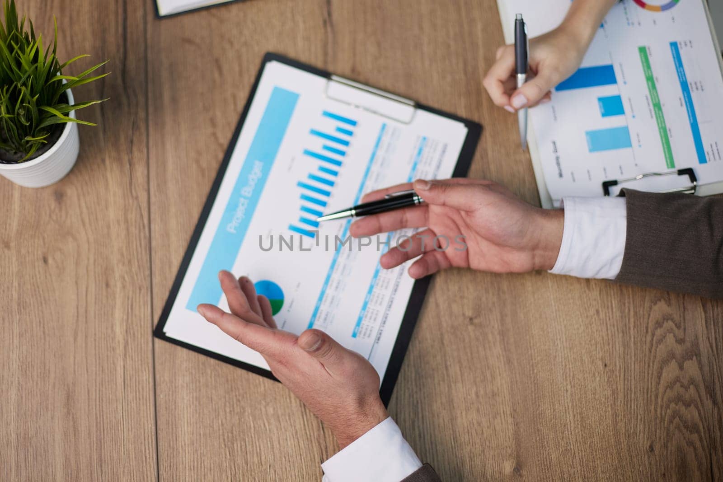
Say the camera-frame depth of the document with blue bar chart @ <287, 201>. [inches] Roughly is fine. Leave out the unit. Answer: 27
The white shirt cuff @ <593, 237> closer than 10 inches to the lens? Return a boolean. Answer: false
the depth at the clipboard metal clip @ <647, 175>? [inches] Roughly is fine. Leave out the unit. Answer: 28
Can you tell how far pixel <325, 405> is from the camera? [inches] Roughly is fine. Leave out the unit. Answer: 25
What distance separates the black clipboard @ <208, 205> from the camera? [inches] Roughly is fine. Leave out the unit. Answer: 27
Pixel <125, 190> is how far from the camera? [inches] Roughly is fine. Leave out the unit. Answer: 27
